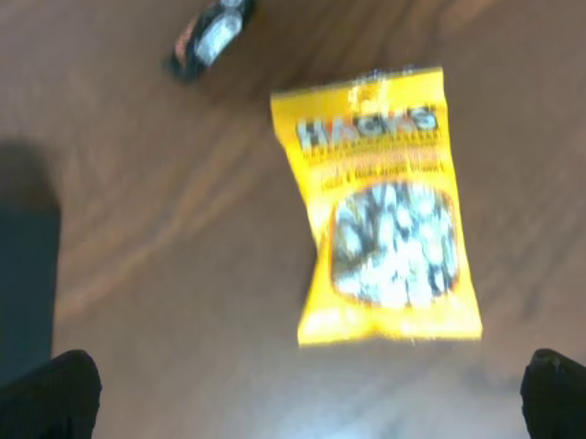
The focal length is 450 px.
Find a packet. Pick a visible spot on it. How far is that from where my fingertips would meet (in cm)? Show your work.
Where the fingertips would meet: pixel (305, 386), depth ≈ 9.5 cm
Packet: pixel (362, 129), depth ≈ 27.2 cm
Ahead = object depth − fingertip depth = 27.2 − 9.5 = 17.7 cm
Right of the fingertips ≈ 3.5 cm
Down from the fingertips ≈ -9.3 cm
Straight-line distance = √(ahead² + right² + down²) = √(17.7² + 3.5² + (-9.3)²) = 20.3 cm
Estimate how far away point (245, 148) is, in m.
0.31
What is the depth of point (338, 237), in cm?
26.9
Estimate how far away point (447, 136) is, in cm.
27.8
